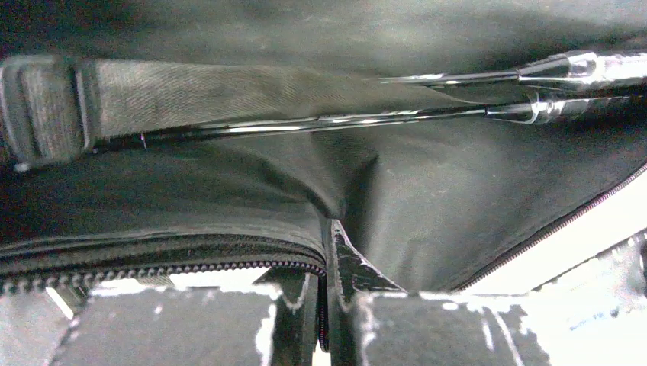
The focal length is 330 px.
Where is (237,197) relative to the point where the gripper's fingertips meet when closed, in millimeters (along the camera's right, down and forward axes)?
(-56, -10, 60)

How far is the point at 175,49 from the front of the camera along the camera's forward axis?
19.3 cm

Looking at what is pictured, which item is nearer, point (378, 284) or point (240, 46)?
point (378, 284)

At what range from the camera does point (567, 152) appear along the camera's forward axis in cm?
27.1

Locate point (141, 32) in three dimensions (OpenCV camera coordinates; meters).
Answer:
(-0.104, -0.085, 0.182)

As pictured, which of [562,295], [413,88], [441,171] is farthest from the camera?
[562,295]

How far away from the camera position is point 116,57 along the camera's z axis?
0.18 metres

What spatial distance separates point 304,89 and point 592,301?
34.9 cm

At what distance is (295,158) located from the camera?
223 mm

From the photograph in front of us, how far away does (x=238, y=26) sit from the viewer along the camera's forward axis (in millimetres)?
201

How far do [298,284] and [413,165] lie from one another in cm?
19.1

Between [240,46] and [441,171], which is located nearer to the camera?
[240,46]

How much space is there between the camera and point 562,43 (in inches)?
9.65

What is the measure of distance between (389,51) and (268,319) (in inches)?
9.08

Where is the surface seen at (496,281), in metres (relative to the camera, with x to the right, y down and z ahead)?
(0.153, 0.089, 0.299)

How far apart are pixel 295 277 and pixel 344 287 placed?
1.4cm

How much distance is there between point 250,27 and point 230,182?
9.7 cm

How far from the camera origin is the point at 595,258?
1.049ft

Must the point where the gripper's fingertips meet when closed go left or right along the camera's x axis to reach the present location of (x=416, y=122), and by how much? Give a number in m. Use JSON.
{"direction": "right", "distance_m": 0.067}

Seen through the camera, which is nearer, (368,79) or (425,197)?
(368,79)

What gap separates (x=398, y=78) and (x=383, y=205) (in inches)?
3.62

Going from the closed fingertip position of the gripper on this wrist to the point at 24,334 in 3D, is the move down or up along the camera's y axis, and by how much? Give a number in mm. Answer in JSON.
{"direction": "down", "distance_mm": 74}

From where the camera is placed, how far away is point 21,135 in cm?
16.8

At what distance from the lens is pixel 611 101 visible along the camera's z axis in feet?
0.82

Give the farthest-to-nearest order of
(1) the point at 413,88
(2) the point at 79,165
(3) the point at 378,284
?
(1) the point at 413,88
(2) the point at 79,165
(3) the point at 378,284

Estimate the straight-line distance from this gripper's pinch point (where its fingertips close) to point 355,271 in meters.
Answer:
0.06

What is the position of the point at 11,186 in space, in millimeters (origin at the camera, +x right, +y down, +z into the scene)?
(-166, 1, 171)
